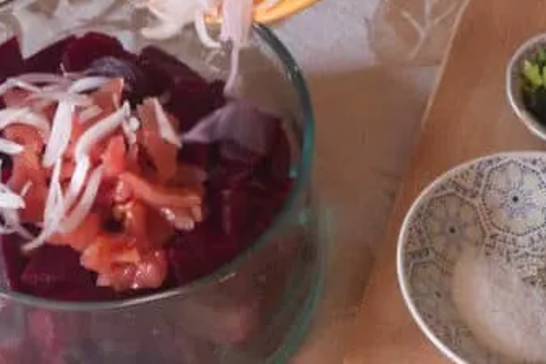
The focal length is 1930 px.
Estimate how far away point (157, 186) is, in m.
0.731
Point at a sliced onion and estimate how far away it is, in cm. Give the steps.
Location: (83, 203)
Edge pixels: (67, 232), (102, 167)
Size in the image = sqrt((102 - 67)^2 + (232 - 167)^2) = 74 px
Actual size: about 2.8 cm
Depth = focal length * actual size / size in the image = 1930 * 2.8 / 74 = 73.0 cm
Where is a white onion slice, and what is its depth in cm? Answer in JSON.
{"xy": [15, 120], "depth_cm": 75.6}
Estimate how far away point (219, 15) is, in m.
0.762
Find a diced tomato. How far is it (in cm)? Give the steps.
Location: (162, 193)
Edge pixels: (120, 178), (201, 201)
Size in the image = sqrt((201 - 120)^2 + (201 - 178)^2) = 84 px
Actual size: about 3.2 cm
Depth = focal length * actual size / size in the image = 1930 * 3.2 / 84 = 73.5 cm
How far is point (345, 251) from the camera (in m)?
0.790
